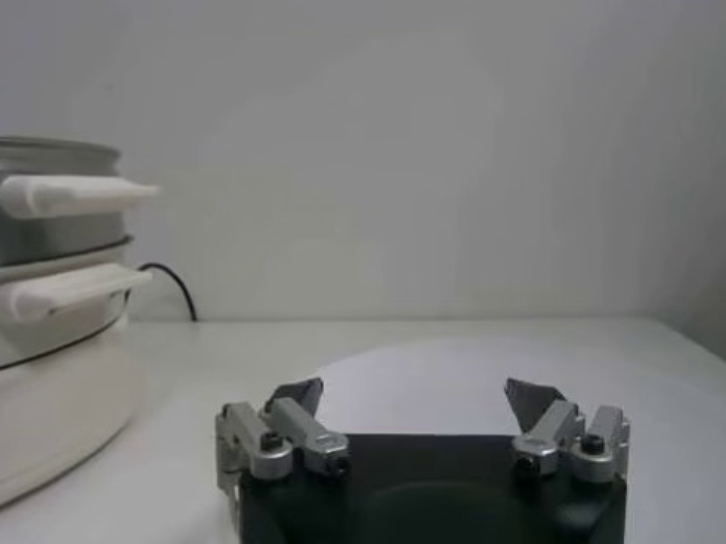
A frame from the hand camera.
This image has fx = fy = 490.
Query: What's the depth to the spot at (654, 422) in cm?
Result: 34.3 cm
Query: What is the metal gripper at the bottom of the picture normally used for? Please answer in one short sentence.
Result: It is used for grasping and moving objects.
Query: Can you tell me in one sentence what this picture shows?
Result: A robot gripper with two open metal fingers is over a white surface, with a rounded, stacked appliance with white handles at the left and a plain pale wall behind.
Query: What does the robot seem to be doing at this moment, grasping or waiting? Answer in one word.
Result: Waiting
